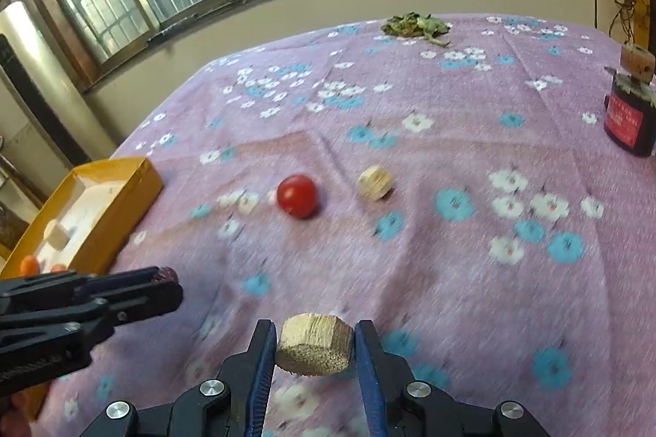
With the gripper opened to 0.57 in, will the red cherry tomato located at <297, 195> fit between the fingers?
No
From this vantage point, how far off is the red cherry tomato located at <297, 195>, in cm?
Roughly 20.3 cm from the viewpoint.
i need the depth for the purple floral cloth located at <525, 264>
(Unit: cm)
14.5 cm from the camera.
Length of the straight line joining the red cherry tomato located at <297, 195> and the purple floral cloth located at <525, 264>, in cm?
Somewhere around 14.6 cm.
